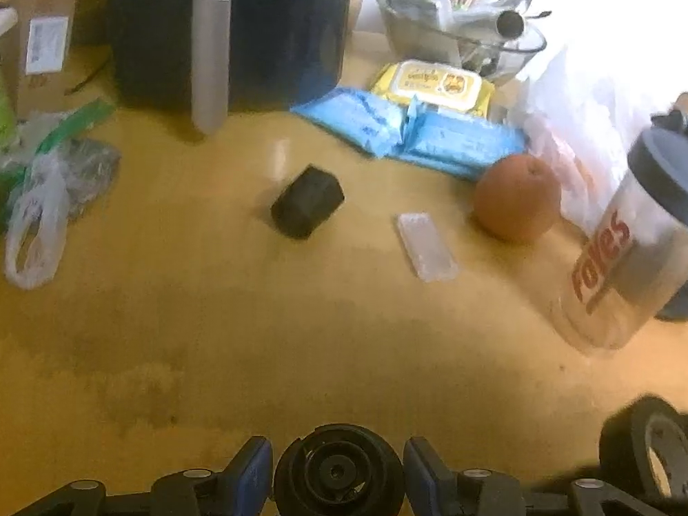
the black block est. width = 4.1 centimetres
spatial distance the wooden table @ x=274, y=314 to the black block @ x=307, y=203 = 8.8 centimetres
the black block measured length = 6.2 centimetres
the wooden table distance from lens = 35.6 centimetres
